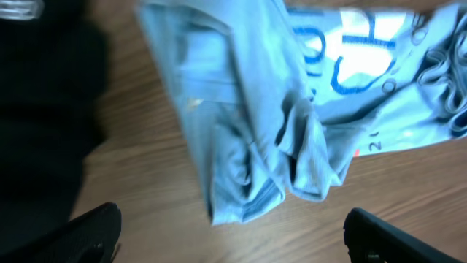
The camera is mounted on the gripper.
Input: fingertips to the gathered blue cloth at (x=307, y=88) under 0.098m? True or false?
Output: false
